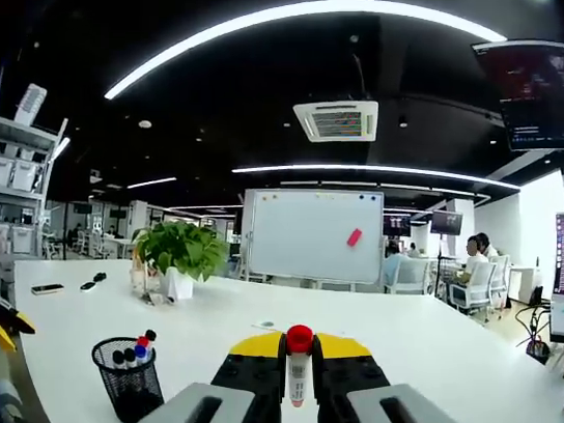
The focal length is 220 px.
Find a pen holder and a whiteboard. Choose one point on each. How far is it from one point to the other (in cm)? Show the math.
Pen holder: pixel (133, 387), depth ≈ 14.8 cm
Whiteboard: pixel (303, 228), depth ≈ 144.9 cm
Offset in the image plane ≈ 33.4 cm
Depth offset = 144.9 − 14.8 = 130.1 cm
Distance = √(offset in the image plane² + depth offset²) = √(33.4² + 130.1²) = 134.3 cm
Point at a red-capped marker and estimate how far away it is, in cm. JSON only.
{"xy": [299, 335], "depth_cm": 10.7}
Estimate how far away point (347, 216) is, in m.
1.37
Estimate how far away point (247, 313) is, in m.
0.69
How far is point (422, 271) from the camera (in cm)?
226.0
